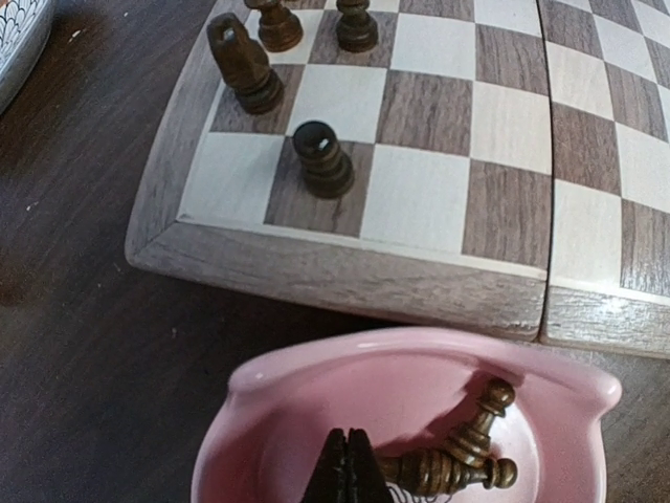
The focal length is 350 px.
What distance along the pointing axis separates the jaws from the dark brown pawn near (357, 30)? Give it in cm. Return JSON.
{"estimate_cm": 6.4}

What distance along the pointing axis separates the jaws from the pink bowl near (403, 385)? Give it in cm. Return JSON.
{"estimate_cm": 2.0}

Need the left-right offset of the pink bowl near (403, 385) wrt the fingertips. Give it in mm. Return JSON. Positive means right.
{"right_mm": 18}

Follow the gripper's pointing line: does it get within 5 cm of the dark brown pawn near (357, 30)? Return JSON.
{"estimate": false}

